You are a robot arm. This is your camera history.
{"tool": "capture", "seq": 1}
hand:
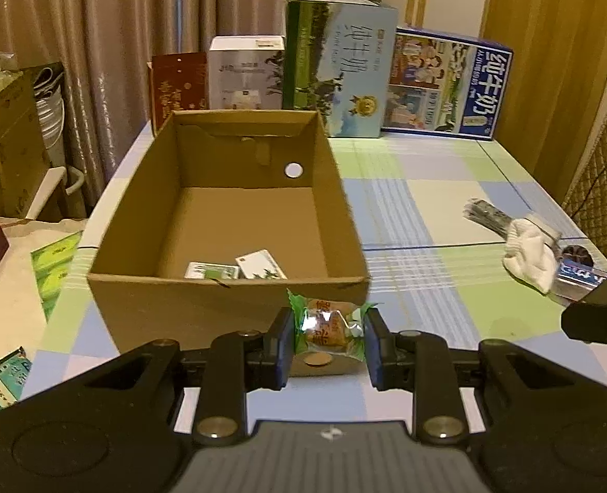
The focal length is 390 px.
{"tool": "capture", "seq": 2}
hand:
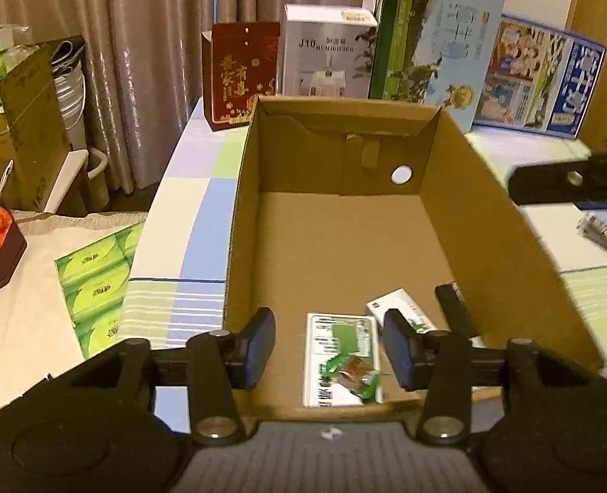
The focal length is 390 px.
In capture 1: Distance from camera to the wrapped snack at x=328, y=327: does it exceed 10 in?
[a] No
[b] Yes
a
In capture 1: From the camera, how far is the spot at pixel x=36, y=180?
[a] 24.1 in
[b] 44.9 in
b
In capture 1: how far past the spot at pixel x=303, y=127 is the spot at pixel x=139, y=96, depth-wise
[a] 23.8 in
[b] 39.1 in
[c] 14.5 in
b
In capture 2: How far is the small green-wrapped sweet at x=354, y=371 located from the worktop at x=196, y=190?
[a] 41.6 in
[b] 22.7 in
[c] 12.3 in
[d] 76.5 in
c
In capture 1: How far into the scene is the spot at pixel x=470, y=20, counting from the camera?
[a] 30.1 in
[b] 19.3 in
a
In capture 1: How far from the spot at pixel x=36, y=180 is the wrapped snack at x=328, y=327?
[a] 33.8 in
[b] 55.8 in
b
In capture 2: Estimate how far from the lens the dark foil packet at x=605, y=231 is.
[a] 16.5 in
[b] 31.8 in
a
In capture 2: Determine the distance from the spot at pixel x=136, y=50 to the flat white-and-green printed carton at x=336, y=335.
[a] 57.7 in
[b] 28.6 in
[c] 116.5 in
a
